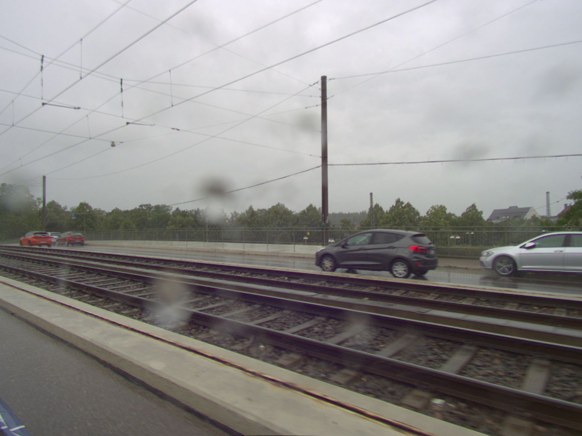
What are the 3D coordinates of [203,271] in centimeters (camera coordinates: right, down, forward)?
(-291, 173, 1197)

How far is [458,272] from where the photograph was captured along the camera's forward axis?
9847 millimetres

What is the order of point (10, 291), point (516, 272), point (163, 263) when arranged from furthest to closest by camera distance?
point (163, 263) → point (516, 272) → point (10, 291)

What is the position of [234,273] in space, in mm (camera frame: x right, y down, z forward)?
(-1735, 1641, 11106)

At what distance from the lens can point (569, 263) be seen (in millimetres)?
11140

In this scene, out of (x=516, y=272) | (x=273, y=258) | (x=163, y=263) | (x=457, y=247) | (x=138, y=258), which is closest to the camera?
(x=457, y=247)

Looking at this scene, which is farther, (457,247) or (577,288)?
(577,288)

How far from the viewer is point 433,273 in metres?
10.1

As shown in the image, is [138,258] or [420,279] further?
[138,258]

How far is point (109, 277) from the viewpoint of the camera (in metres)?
9.91

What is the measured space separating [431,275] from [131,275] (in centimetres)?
857

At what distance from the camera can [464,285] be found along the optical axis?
7978 mm

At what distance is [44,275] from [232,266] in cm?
590

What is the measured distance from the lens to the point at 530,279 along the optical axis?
12.5m

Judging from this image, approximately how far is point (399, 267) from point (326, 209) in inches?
559

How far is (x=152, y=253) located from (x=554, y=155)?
26.6 m

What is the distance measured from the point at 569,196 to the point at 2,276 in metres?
28.2

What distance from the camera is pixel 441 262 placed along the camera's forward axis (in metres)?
10.3

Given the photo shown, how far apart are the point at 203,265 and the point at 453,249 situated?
7.74 meters

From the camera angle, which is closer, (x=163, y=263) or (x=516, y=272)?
(x=516, y=272)

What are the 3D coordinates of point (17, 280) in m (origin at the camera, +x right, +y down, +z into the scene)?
(-7.67, 1.71, 9.87)

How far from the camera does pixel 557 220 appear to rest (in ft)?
74.1

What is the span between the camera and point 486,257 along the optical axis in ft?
41.2
